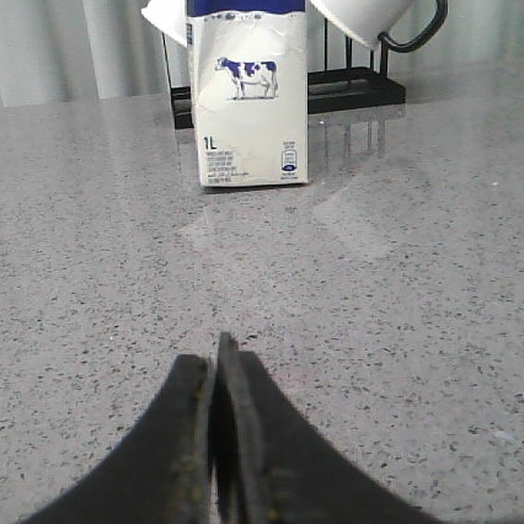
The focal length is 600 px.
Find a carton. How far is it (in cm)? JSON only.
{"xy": [245, 31], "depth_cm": 37.3}
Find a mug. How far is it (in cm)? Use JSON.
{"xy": [363, 12], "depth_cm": 53.3}
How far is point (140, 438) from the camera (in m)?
0.084
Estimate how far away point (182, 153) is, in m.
0.518
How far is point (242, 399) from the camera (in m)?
0.097
